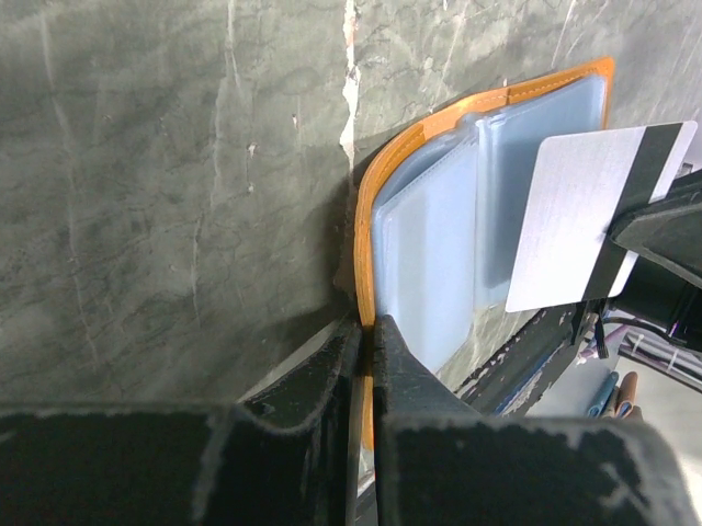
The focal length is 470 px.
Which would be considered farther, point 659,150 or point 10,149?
point 659,150

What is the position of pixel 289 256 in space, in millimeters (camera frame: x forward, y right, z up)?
(132, -17, 2)

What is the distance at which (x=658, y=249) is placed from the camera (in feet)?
0.571

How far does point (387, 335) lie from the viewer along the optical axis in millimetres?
119

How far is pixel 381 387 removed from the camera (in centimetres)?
8.7

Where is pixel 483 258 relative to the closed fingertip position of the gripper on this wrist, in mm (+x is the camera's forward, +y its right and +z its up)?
(39, 47, 20)

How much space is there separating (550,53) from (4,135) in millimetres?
196

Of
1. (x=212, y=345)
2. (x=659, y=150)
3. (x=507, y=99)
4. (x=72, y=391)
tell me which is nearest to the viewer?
(x=72, y=391)

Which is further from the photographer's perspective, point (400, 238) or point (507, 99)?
point (507, 99)

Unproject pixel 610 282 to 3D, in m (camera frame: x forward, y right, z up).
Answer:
(0.188, 0.108, -0.008)

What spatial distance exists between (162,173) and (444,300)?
110 mm

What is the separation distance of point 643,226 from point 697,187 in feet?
0.078

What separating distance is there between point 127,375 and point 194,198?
42 millimetres

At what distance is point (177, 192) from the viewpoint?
0.333ft

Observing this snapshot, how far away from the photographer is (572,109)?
0.178 m

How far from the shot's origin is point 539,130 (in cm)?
17.2

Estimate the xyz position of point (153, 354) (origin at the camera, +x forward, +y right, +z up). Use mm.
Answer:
(112, -45, -21)

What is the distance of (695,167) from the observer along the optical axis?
61.2cm

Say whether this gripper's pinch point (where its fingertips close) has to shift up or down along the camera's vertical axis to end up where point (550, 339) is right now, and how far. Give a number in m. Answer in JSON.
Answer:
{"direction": "down", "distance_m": 0.044}

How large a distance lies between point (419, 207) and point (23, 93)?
96 mm

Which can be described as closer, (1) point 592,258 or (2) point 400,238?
(2) point 400,238

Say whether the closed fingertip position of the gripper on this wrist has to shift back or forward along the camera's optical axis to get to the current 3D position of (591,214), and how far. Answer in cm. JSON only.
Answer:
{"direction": "forward", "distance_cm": 1.8}

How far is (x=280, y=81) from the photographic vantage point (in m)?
0.109

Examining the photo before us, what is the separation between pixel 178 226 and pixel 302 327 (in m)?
0.055

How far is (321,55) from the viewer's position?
0.376ft

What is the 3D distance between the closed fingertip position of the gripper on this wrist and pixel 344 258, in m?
0.022

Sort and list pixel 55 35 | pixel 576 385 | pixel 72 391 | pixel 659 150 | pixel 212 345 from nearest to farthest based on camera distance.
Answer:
pixel 55 35 → pixel 72 391 → pixel 212 345 → pixel 659 150 → pixel 576 385
